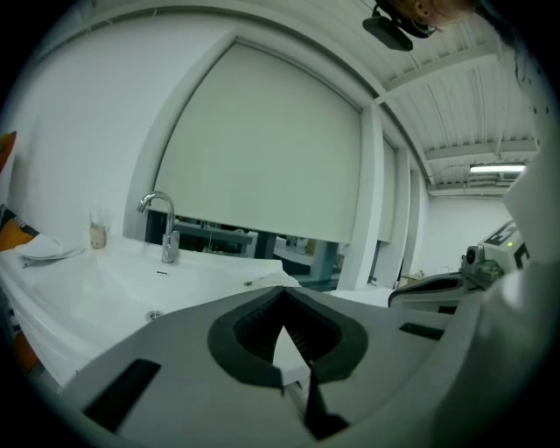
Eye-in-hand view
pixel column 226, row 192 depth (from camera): 706 mm.
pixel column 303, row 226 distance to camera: 929 mm.
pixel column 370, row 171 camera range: 1090 mm.
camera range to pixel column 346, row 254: 1189 mm.
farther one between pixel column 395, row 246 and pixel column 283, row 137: Pixel column 395, row 246.
